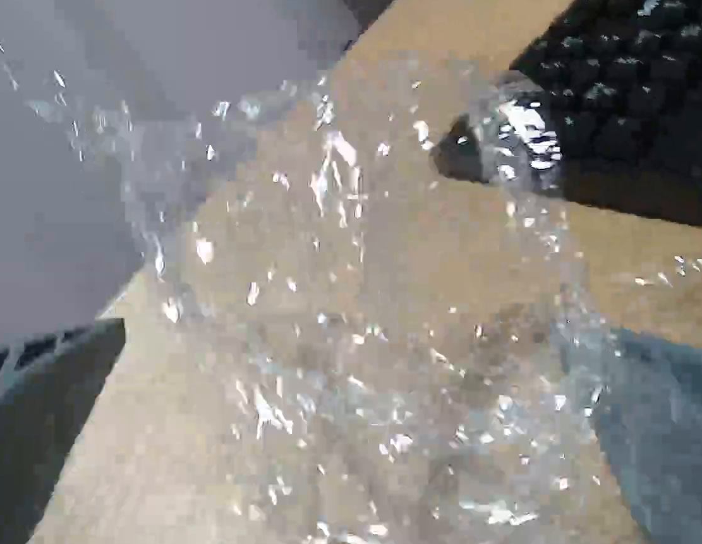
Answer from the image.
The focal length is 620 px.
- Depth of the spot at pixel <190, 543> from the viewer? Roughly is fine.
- 22 centimeters
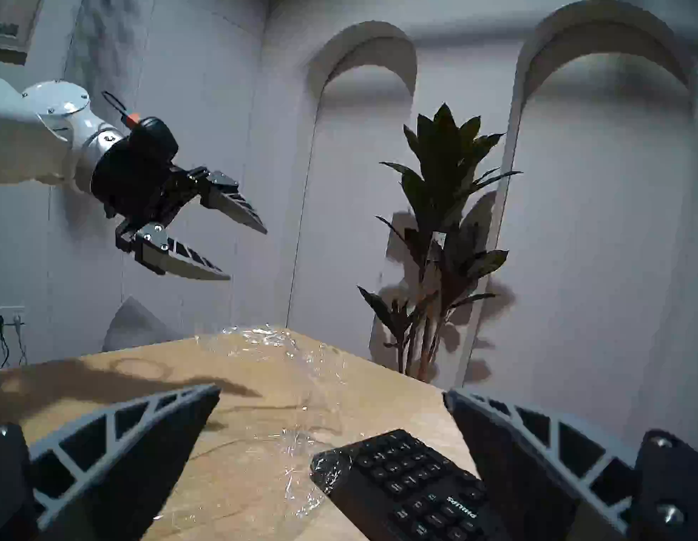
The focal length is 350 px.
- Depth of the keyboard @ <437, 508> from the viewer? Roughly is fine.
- 25 centimeters
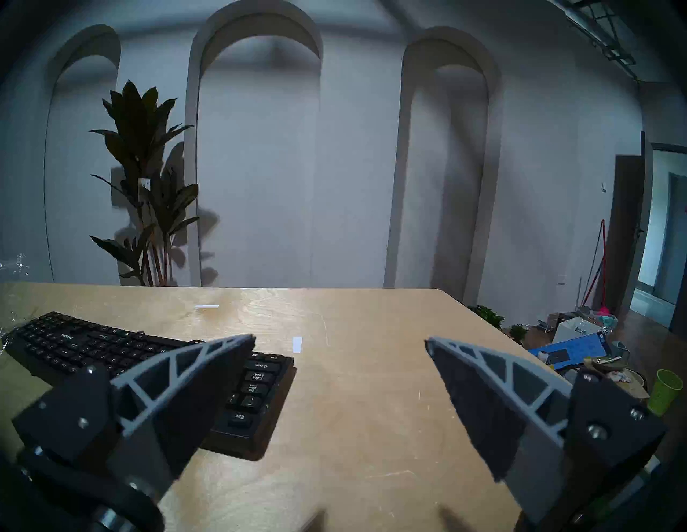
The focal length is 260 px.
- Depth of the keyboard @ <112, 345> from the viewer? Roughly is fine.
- 28 centimeters
